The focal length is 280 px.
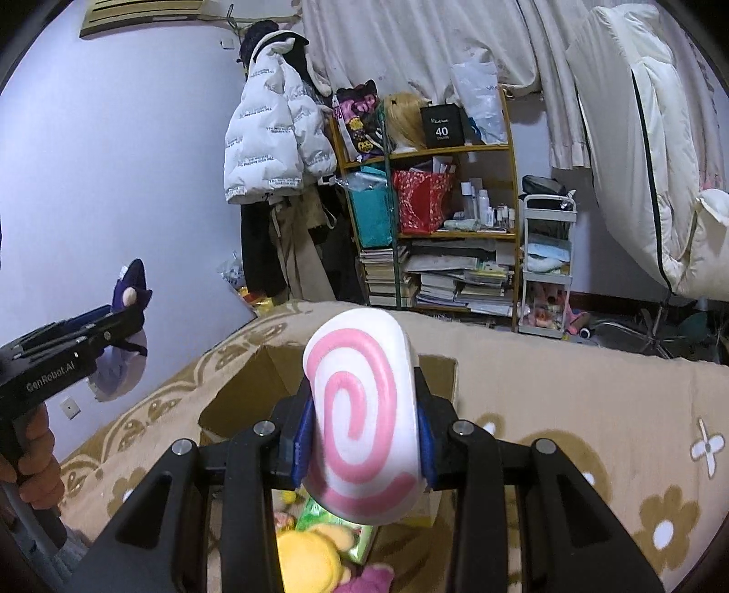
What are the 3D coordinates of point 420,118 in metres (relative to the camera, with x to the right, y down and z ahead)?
(0.218, -0.697, 0.888)

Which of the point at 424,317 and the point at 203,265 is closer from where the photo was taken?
the point at 424,317

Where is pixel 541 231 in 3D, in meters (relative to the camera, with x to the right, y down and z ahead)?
(0.746, -0.300, 0.980)

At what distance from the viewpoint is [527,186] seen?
78.1 centimetres

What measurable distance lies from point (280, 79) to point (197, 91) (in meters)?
0.56

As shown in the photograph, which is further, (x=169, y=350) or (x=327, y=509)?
(x=169, y=350)

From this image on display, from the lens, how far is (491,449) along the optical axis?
0.203ft

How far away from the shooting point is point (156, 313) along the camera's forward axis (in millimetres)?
1038

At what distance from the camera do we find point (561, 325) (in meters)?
0.91

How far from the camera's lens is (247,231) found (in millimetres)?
1142

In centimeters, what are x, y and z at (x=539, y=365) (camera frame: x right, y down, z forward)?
(27.2, 9.7, 36.6)

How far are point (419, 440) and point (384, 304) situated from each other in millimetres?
1214

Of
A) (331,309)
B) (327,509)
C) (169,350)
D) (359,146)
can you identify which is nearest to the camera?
(327,509)

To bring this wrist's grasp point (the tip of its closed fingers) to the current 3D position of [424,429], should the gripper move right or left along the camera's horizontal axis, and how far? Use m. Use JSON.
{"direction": "right", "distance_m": 0.017}

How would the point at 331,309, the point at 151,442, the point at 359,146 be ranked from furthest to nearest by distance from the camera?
the point at 359,146 → the point at 331,309 → the point at 151,442

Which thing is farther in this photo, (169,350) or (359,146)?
(169,350)

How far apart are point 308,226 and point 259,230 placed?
0.728 feet

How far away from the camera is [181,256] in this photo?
3.640 ft

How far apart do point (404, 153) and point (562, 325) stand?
89.6 cm

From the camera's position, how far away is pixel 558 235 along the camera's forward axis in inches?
37.23

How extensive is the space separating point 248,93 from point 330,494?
1.23 meters

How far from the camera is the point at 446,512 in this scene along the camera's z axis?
0.22m

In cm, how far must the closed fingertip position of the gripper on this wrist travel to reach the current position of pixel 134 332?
16.7

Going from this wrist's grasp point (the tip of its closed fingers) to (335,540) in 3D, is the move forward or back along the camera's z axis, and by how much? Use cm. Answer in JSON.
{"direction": "forward", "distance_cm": 5.0}

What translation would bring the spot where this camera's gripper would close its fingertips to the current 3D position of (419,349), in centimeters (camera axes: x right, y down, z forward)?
(9.6, 4.3, 34.2)

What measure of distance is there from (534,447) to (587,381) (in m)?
0.38

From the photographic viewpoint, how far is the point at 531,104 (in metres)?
0.80
